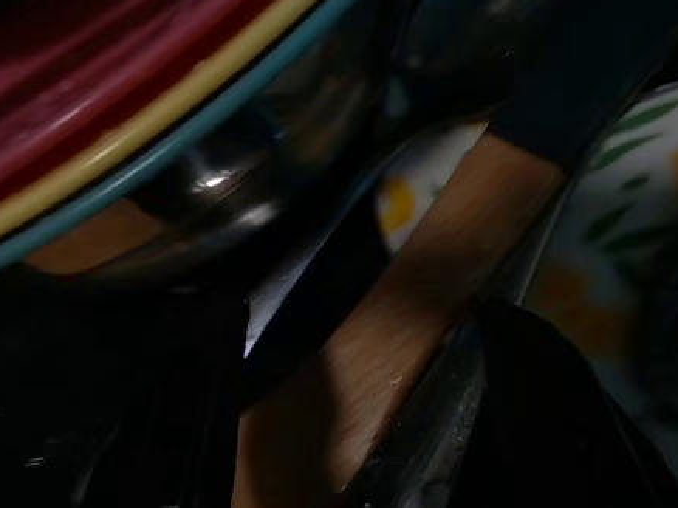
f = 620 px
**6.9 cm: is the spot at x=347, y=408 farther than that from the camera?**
Yes.

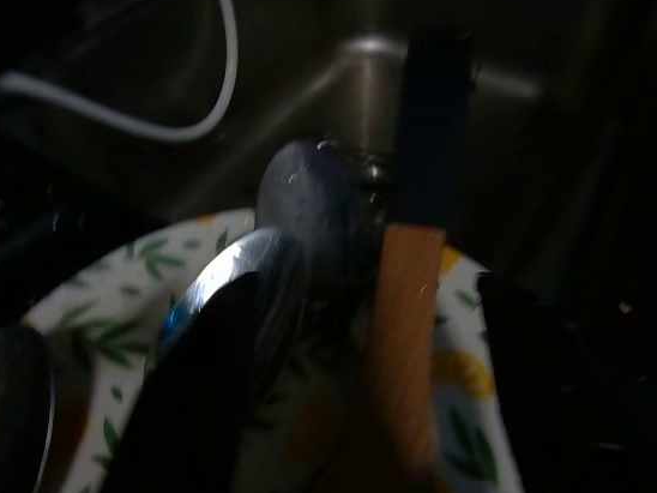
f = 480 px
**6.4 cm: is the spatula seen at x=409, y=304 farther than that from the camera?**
Yes.

